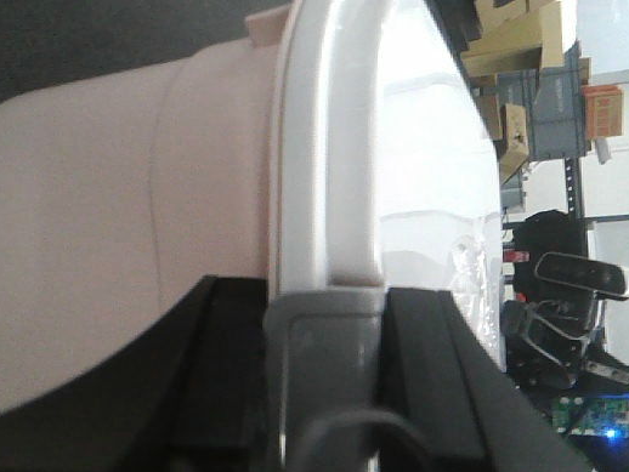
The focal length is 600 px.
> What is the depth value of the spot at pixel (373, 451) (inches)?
3.6
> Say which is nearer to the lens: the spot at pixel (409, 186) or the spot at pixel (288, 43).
spot at pixel (288, 43)
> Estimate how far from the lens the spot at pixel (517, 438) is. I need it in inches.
2.9
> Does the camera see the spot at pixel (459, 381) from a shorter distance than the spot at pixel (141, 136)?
Yes.
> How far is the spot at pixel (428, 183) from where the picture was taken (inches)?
7.0
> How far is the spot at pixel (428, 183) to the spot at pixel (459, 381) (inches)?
4.0
